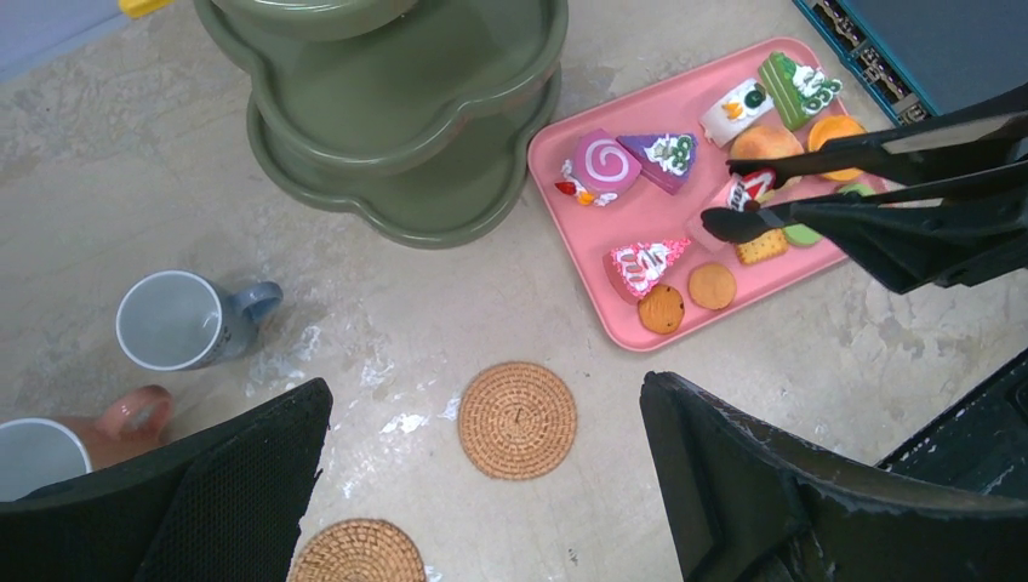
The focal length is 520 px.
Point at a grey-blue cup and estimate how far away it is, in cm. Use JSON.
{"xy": [183, 321], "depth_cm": 40.1}
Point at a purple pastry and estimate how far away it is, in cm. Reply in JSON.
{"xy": [662, 150], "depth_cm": 44.7}
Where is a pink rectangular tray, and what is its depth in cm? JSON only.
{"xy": [647, 215], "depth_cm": 47.8}
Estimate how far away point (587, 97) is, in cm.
49.2
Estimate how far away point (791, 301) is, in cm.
47.7
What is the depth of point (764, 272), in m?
0.476
